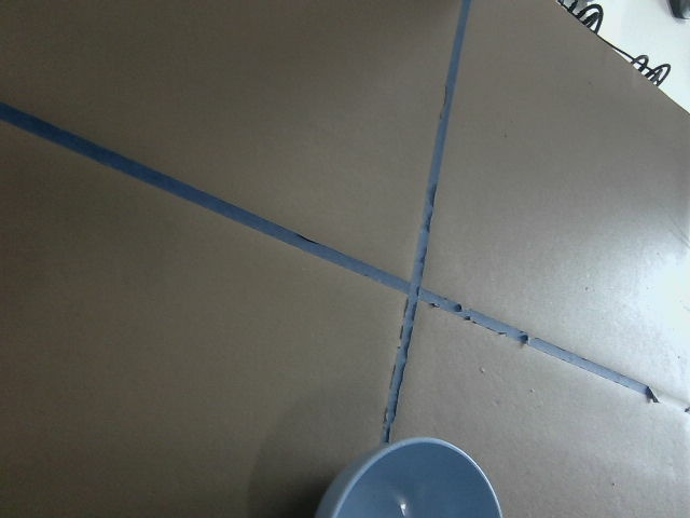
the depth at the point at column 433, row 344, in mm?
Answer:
394
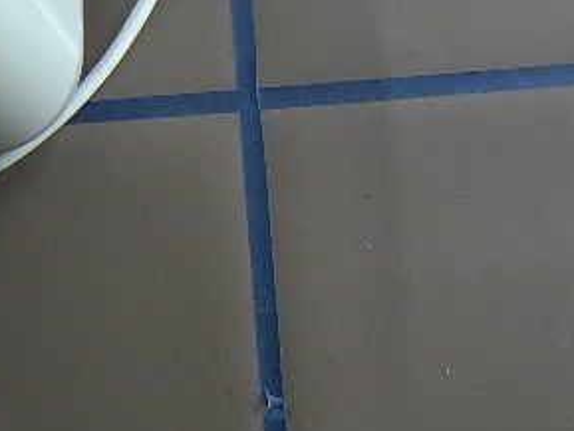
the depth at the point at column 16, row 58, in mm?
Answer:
343
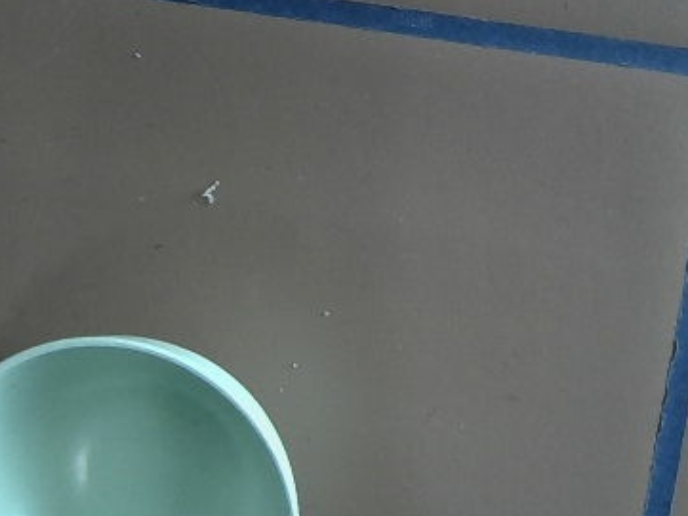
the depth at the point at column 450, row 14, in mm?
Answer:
329
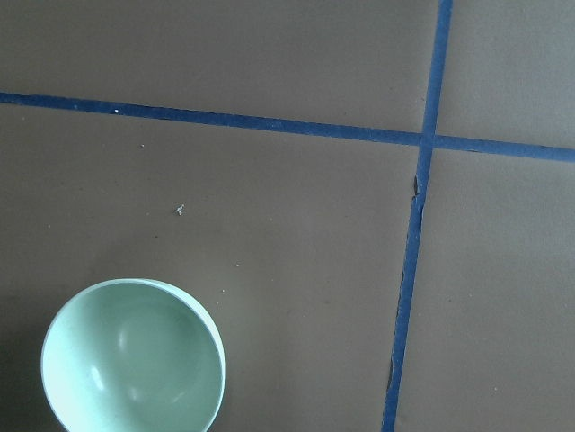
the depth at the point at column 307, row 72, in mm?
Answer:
330
